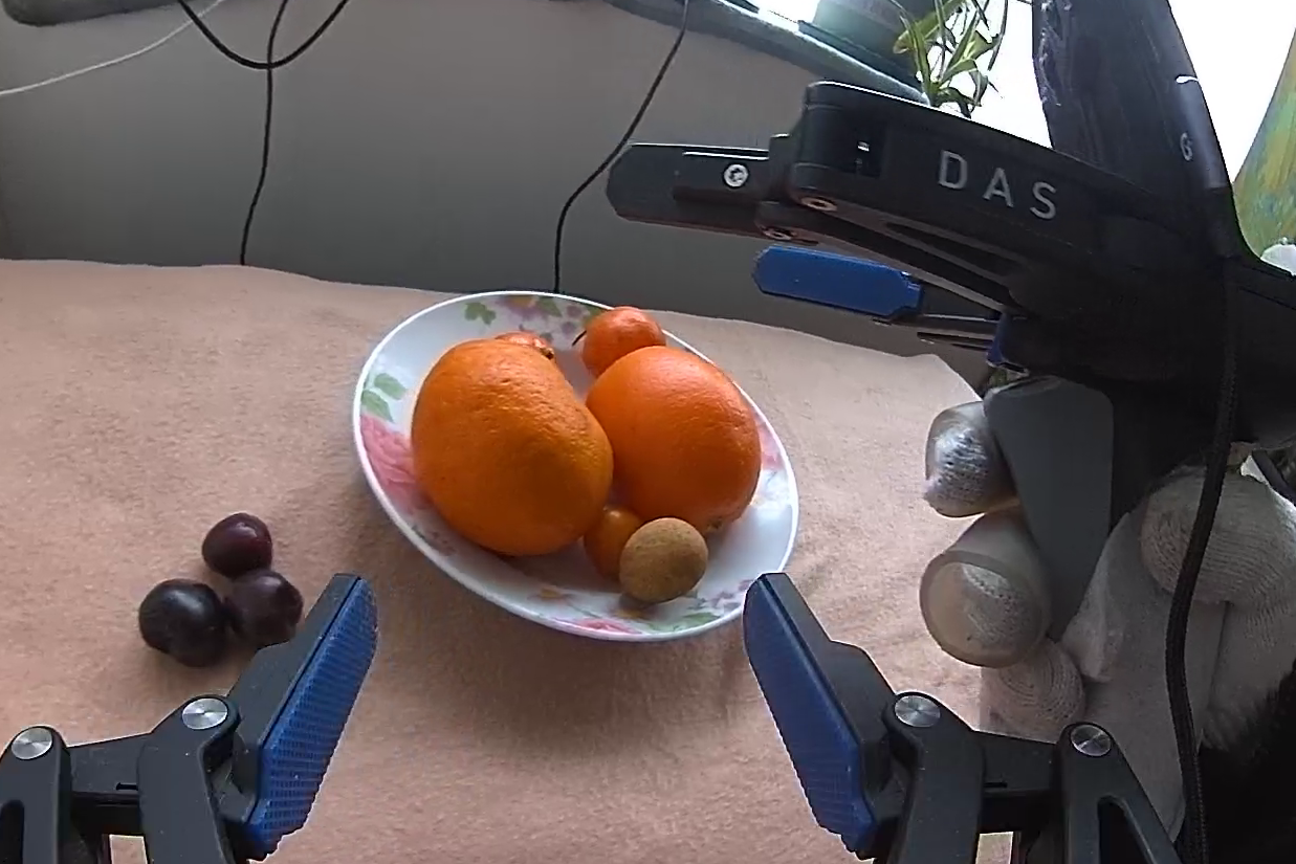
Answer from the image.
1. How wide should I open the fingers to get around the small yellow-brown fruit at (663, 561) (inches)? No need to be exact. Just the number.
1
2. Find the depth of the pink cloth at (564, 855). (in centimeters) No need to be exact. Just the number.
15
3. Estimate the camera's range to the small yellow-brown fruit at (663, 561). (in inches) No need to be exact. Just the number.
8
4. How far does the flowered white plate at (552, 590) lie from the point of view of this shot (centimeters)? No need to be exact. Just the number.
20
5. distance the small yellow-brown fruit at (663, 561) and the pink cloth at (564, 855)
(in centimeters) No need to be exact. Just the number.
10
